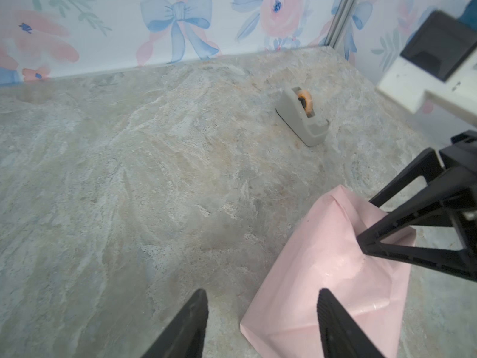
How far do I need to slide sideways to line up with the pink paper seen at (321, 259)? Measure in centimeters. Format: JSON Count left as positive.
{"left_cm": -4.5}

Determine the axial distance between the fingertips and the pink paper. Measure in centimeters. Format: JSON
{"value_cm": 5.1}

